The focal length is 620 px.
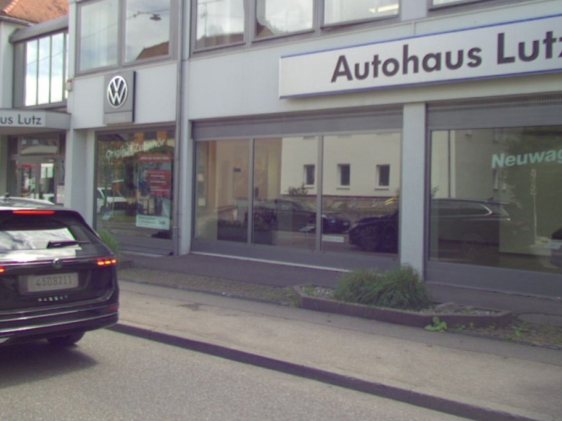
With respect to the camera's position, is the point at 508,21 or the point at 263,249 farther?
the point at 263,249

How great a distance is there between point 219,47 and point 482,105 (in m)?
5.47

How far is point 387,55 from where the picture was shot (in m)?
10.00

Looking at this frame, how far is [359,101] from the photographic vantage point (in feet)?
35.5

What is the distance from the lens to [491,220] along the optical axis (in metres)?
17.9

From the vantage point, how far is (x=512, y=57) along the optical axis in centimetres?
885

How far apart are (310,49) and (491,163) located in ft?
29.2

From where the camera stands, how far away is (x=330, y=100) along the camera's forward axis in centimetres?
1112

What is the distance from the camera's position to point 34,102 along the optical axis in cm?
1499

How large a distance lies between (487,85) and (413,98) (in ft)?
3.72

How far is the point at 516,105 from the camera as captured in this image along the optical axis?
922cm

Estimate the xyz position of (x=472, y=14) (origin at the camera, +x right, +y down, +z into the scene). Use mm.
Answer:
(2814, -2816, 9191)

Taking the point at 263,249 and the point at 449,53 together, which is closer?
the point at 449,53

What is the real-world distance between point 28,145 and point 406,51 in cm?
1188

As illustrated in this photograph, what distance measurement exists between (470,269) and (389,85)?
3.11 meters

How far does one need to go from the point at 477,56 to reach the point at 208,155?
21.1 ft

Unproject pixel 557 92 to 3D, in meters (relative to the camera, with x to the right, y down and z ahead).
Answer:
(3.87, -1.62, 8.90)

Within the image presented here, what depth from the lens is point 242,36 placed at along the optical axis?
477 inches

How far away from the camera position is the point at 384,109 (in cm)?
1049

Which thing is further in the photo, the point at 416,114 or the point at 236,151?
the point at 236,151

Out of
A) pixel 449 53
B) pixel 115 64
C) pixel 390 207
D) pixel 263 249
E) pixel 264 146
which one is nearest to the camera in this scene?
pixel 449 53

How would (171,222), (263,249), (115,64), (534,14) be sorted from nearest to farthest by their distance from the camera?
(534,14) < (263,249) < (171,222) < (115,64)

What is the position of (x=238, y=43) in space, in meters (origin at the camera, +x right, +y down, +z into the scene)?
(-0.86, -3.25, 12.13)
